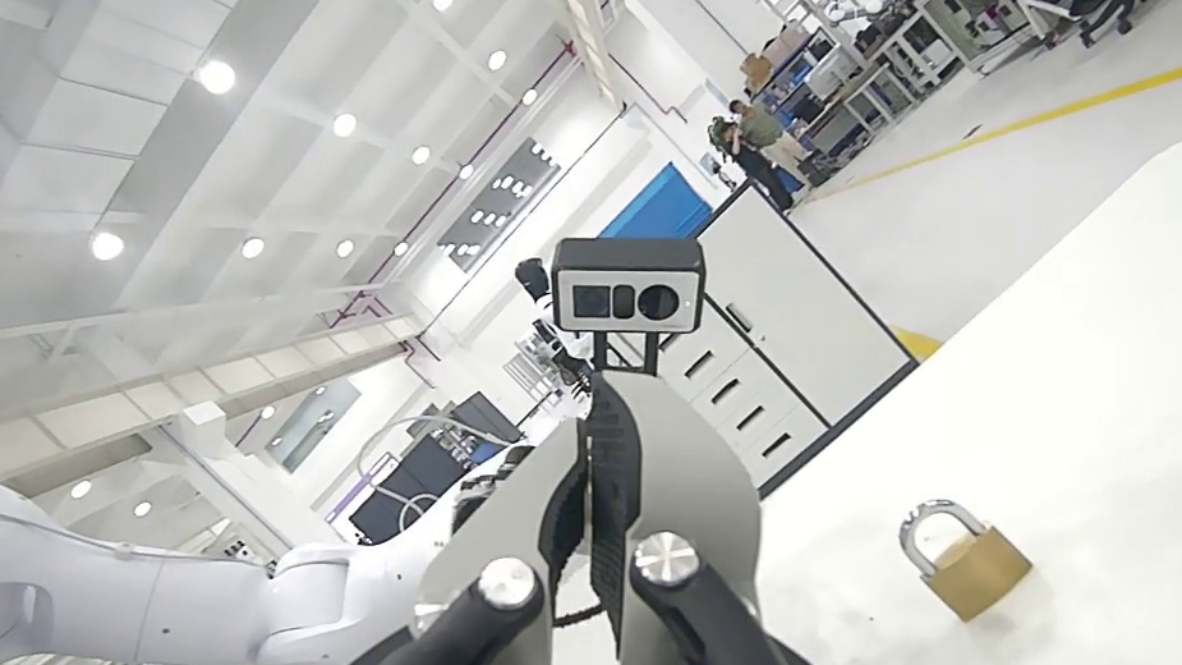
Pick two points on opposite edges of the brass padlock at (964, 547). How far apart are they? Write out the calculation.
Real size ~ 3.9 cm
Opposite edges: (927, 585), (985, 527)
Apparent size = sqrt((985 - 927)**2 + (585 - 527)**2) = 82 px
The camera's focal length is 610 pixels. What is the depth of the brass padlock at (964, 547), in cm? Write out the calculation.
Distance = focal length * real size / apparent size = 610 * 3.9 / 82 = 29.0 cm
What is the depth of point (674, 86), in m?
5.98
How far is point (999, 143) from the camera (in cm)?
311.4
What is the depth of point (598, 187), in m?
6.08
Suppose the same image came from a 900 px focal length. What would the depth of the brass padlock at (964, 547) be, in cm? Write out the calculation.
Distance = focal length * real size / apparent size = 900 * 3.9 / 82 = 42.8 cm
